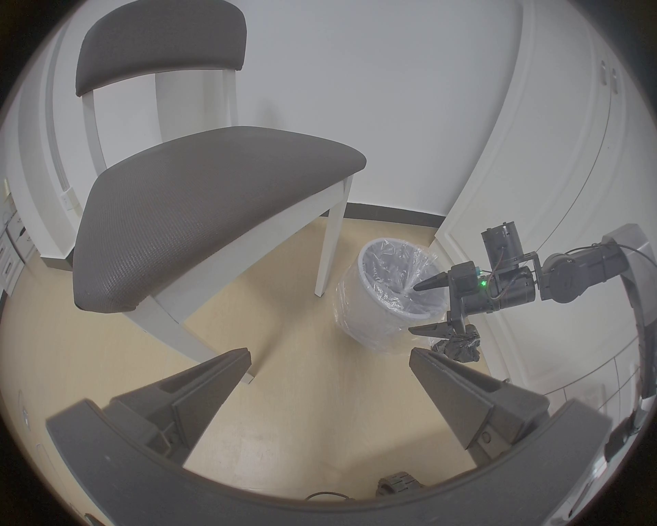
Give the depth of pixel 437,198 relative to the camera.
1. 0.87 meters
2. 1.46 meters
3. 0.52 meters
1
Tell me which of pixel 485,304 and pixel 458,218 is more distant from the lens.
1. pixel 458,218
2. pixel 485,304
1
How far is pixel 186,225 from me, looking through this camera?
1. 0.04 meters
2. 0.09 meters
2
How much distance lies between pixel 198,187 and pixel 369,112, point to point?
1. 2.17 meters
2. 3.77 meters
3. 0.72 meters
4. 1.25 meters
3
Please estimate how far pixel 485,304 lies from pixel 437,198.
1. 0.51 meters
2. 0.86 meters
2
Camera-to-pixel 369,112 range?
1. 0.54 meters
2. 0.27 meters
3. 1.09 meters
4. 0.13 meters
1
